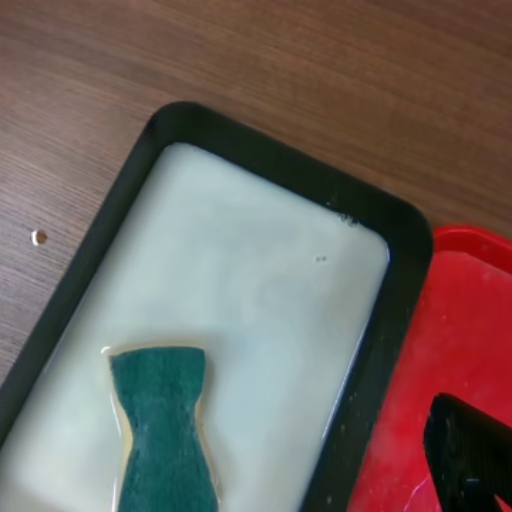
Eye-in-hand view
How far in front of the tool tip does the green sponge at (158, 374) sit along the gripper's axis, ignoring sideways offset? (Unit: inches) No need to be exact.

5 inches

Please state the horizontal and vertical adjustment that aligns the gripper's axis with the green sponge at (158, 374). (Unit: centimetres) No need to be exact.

2 centimetres to the left, 10 centimetres down

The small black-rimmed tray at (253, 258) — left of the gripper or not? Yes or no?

No

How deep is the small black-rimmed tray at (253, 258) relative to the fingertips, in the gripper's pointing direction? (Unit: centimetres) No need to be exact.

20 centimetres

